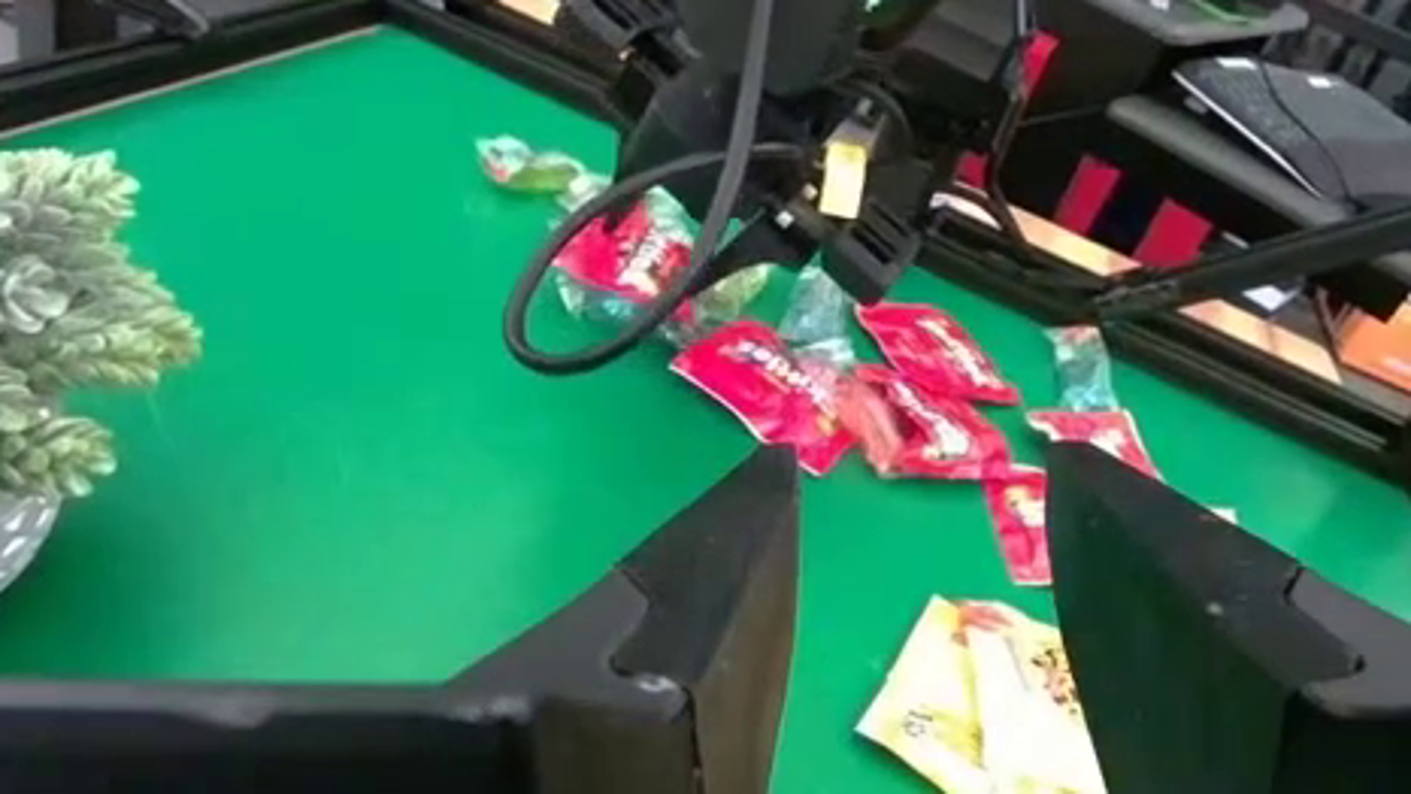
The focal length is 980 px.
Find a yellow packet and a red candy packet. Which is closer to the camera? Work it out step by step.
Yellow packet: at (918, 716), depth ≈ 32.9 cm
Red candy packet: at (737, 362), depth ≈ 45.5 cm
Comparison: 32.9 < 45.5
Answer: yellow packet
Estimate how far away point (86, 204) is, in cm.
22.3
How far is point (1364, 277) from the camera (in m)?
0.825
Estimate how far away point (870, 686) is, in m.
0.342
